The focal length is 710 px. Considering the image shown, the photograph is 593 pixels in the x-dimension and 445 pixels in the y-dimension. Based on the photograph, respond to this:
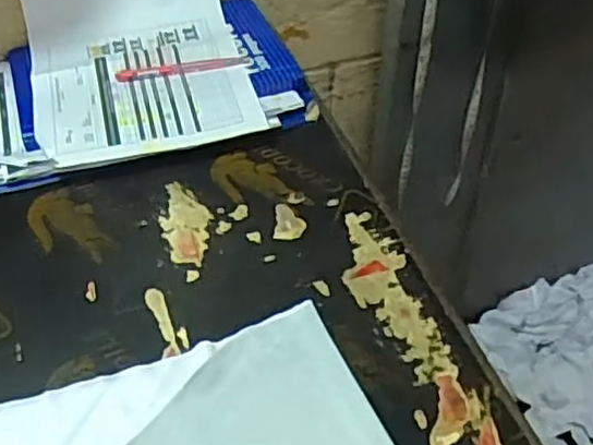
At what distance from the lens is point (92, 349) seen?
0.504 meters

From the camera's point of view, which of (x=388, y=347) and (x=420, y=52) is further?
(x=420, y=52)

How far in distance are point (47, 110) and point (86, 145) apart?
0.238 feet

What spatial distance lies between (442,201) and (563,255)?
337 millimetres

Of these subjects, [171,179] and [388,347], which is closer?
[388,347]

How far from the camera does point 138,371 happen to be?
488 mm

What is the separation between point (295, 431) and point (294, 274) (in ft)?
0.461

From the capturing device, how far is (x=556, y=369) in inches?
48.93

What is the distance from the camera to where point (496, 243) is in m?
1.201

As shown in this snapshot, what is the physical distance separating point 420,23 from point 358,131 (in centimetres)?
21.0

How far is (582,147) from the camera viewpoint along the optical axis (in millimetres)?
1129

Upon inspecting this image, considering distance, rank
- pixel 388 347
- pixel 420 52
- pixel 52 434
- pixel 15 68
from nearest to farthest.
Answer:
pixel 52 434, pixel 388 347, pixel 15 68, pixel 420 52

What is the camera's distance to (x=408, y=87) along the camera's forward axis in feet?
3.045

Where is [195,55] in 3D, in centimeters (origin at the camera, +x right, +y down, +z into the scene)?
(-10.9, -17.8, 75.6)

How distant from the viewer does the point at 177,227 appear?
0.601m

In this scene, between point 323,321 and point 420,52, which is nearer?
point 323,321

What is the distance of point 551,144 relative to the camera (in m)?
1.095

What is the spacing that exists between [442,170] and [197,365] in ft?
2.112

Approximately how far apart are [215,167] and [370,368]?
252 mm

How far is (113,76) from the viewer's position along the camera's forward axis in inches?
28.48

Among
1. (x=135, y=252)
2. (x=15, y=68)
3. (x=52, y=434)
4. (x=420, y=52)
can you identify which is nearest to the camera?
(x=52, y=434)

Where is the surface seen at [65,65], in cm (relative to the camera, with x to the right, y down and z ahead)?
(-24.2, -16.4, 72.7)

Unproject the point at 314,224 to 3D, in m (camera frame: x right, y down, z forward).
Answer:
(0.014, 0.002, 0.605)
